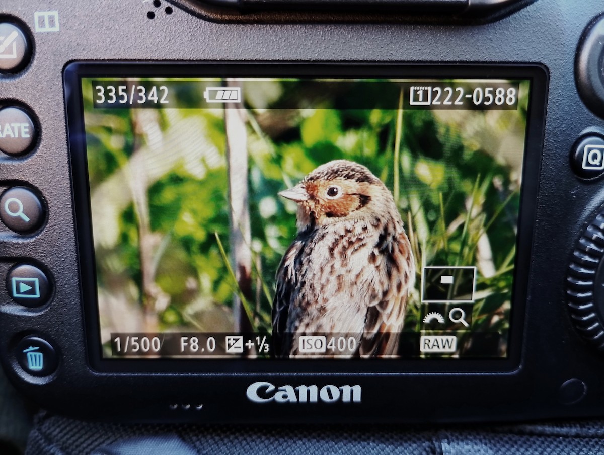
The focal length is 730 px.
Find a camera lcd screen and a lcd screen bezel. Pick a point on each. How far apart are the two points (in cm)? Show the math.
Camera lcd screen: at (304, 216), depth ≈ 10.7 cm
Lcd screen bezel: at (302, 72), depth ≈ 10.1 cm
Difference across the image ≈ 2.0 cm
Depth difference = 10.7 - 10.1 = 0.6 cm
Distance = √(difference across the image² + depth difference²) = √(2.0² + 0.6²) = 2.1 cm
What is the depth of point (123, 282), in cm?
10.6
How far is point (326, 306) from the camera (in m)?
0.108
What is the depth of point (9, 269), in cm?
10.6
